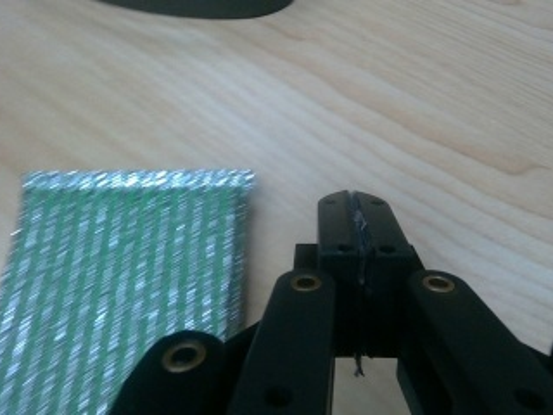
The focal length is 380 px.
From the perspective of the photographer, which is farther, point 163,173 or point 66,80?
point 66,80

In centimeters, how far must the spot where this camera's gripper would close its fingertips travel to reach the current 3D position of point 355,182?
6.0

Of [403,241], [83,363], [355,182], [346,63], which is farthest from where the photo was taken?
[346,63]

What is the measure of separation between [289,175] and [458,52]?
115 millimetres

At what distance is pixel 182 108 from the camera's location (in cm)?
18.8

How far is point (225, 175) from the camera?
0.552 feet

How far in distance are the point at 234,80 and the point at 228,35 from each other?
31 mm

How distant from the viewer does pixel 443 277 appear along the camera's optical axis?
72mm

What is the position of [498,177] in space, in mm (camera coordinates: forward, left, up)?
(161, -100, 14)

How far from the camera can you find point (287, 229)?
159mm

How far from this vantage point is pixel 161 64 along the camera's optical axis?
0.200m

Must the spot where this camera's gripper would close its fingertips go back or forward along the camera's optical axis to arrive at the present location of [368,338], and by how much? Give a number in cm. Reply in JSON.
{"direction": "back", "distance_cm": 3.2}

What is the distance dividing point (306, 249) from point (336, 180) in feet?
0.259

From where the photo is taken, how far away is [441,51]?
0.192 metres

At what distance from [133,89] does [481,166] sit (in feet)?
0.566

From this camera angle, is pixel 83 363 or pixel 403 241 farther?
pixel 83 363

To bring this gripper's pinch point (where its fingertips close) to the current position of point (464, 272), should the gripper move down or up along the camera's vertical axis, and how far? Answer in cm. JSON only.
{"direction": "down", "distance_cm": 2.0}

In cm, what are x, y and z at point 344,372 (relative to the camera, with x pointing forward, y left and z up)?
(13.4, -2.5, -6.0)

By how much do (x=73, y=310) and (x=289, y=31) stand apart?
0.549 feet

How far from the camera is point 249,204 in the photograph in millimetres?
165

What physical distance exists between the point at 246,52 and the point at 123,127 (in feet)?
0.238

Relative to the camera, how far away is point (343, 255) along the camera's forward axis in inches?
3.09

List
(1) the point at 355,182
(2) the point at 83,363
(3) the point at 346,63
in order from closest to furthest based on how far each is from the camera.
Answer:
(2) the point at 83,363 < (1) the point at 355,182 < (3) the point at 346,63

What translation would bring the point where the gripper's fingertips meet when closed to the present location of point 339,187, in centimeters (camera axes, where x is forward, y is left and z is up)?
(5.4, -0.9, 1.5)

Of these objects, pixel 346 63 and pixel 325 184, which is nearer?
pixel 325 184

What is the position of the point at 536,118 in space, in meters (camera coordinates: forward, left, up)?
(0.171, -0.127, 0.044)

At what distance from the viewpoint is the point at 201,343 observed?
0.203ft
